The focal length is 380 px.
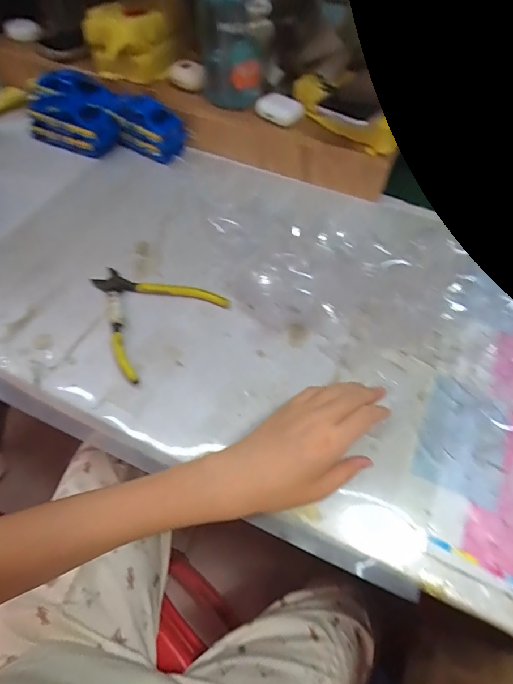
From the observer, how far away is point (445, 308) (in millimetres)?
397

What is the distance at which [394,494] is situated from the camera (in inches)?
12.19

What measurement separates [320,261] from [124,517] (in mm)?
310

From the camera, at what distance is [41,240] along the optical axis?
1.526 ft

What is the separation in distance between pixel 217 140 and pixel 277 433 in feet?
1.478

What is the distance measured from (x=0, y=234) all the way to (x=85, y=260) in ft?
0.434

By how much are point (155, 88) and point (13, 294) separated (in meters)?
0.378

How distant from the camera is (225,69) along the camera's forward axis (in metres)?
0.531

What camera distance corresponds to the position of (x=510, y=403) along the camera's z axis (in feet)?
1.172

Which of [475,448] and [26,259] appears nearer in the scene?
[475,448]

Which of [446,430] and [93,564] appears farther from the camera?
[93,564]

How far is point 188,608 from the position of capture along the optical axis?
87.6cm

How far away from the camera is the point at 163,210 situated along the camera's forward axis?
497mm

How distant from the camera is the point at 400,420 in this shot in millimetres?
346

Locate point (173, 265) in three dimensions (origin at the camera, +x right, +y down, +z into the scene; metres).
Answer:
(-0.101, -0.093, 0.456)

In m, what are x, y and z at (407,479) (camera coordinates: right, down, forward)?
(0.127, 0.116, 0.316)

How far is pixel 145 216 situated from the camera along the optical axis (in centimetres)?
49.6

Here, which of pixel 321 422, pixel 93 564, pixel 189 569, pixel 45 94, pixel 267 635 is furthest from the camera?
pixel 189 569

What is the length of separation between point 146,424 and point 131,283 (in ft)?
0.534

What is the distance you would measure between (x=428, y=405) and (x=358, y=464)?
0.356 feet

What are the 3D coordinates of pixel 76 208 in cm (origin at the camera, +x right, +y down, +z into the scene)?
(-23.7, -17.6, 49.5)

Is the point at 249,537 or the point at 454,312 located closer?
the point at 454,312

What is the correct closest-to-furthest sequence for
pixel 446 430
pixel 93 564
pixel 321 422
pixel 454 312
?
pixel 321 422 → pixel 446 430 → pixel 454 312 → pixel 93 564
